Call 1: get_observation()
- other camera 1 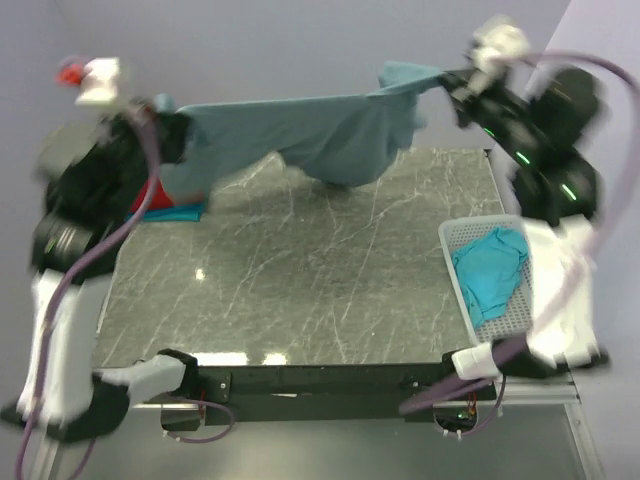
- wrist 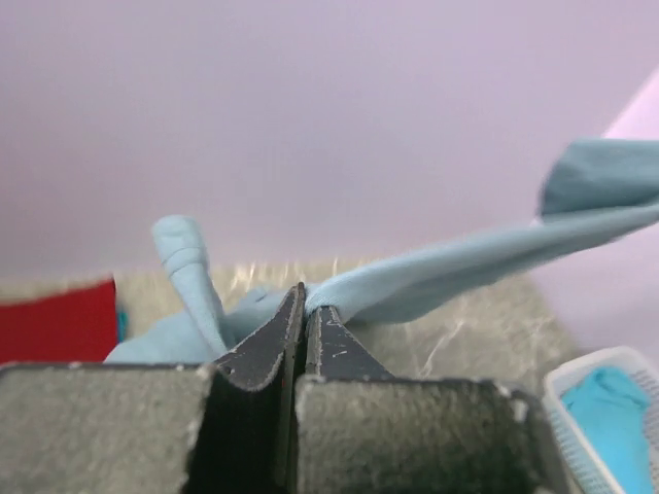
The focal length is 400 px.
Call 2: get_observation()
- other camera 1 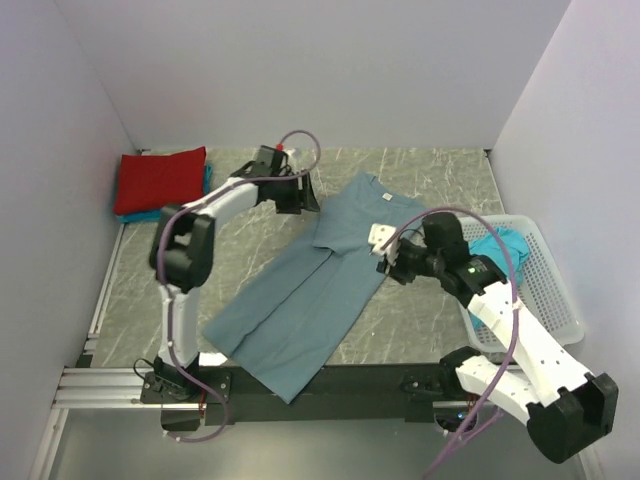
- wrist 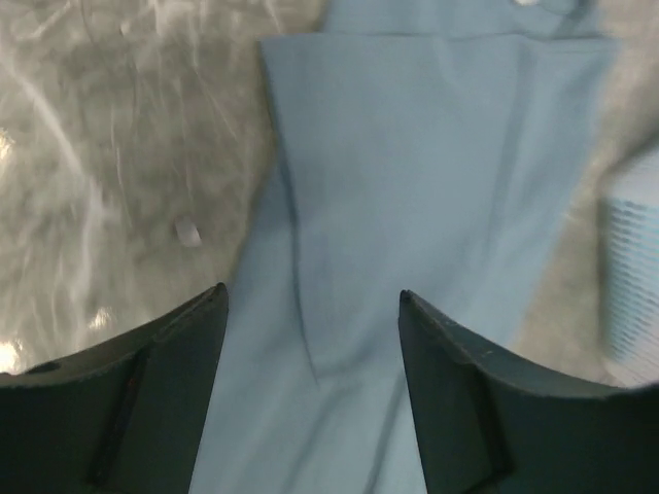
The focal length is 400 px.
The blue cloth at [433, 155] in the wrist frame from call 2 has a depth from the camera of 26.0 cm.
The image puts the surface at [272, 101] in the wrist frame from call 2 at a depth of 19.4 cm.
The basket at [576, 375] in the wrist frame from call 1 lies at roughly 72.9 cm from the camera.
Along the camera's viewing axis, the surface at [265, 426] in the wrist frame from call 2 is 23.7 cm out.
